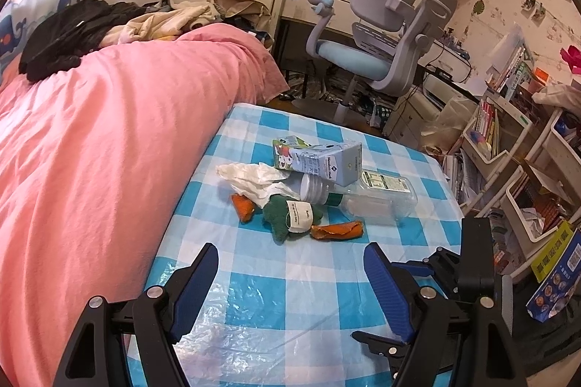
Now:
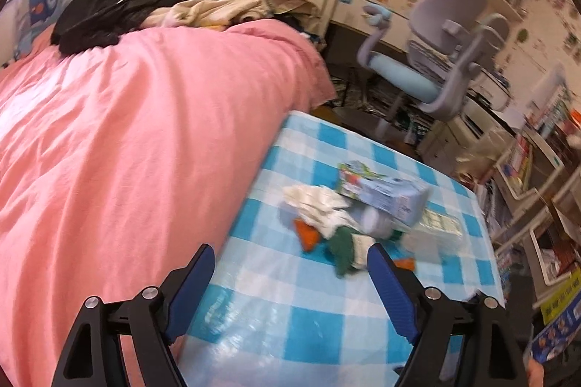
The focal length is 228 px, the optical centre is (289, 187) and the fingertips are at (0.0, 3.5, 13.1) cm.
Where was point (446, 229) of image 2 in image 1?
[390, 188]
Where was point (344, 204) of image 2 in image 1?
[282, 176]
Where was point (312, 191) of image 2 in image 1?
[248, 167]
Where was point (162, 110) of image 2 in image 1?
[115, 116]
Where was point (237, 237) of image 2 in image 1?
[179, 214]
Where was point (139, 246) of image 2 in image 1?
[93, 224]
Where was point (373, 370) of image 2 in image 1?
[326, 336]
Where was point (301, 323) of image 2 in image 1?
[240, 288]
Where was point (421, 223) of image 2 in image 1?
[360, 185]
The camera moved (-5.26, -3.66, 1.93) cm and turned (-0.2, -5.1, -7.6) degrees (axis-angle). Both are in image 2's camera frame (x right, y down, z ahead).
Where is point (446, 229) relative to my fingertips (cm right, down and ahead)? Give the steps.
Match in image 1: (390, 188)
Lens distortion: too large to triangulate
Depth by eye ~ 24.7 cm
Right of the camera ~ 20.9 cm
Down from the camera ~ 5.7 cm
From the fingertips = (right, down, depth) - fingertips = (20.9, 5.7, 24.7) - (0.0, 3.5, 13.1) = (20.9, 2.2, 11.6) cm
Between the fingers? no
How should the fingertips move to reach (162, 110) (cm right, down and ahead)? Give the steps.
Match in image 1: (115, 116)
Lens distortion: too large to triangulate
Depth by eye ~ 24.8 cm
Right of the camera ~ -16.3 cm
Down from the camera ~ -9.8 cm
From the fingertips = (right, down, depth) - fingertips = (-16.3, -9.8, 24.8) - (0.0, 3.5, 13.1) = (-16.3, -13.3, 11.7) cm
Between the fingers? no
